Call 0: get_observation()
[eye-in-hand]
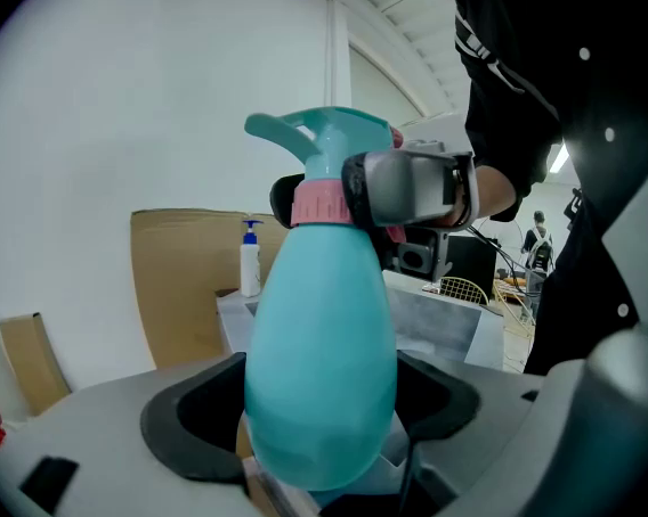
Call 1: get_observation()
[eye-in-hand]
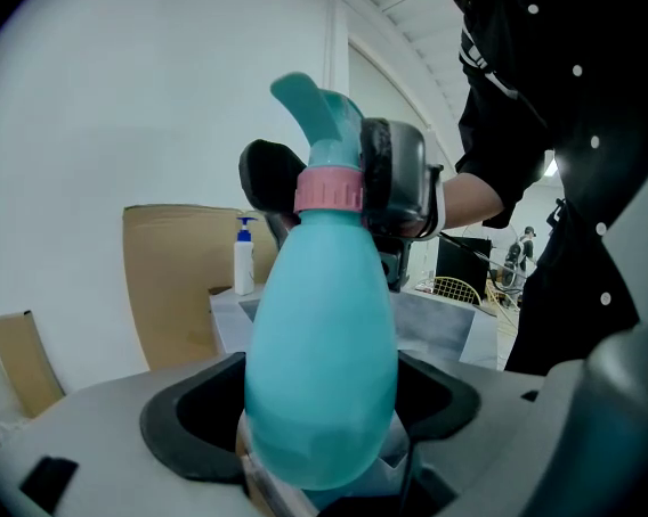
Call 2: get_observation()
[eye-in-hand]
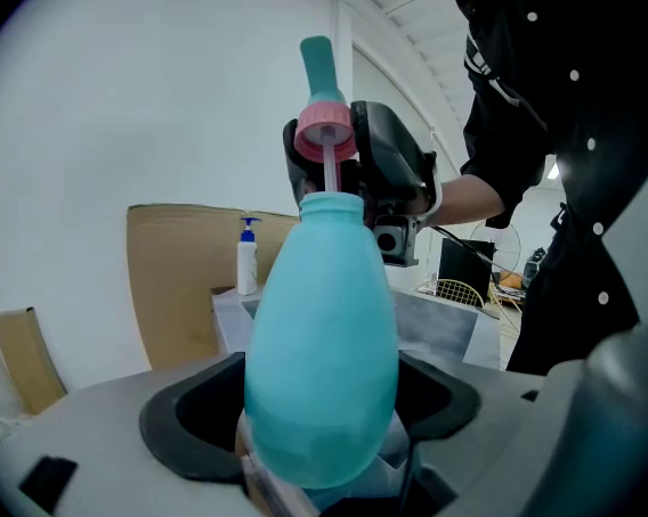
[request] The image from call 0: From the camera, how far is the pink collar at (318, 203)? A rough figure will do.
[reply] 7 cm
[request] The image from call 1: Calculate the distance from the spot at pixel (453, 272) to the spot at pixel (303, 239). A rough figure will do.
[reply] 144 cm
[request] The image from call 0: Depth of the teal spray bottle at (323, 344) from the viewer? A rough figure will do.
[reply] 6 cm
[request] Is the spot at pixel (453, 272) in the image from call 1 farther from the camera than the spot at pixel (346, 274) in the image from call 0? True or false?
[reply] true
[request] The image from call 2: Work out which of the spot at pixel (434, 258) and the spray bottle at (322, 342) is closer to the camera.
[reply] the spray bottle at (322, 342)
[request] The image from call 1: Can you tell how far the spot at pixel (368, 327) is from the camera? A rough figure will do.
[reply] 7 cm
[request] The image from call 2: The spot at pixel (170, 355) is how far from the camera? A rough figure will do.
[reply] 32 cm
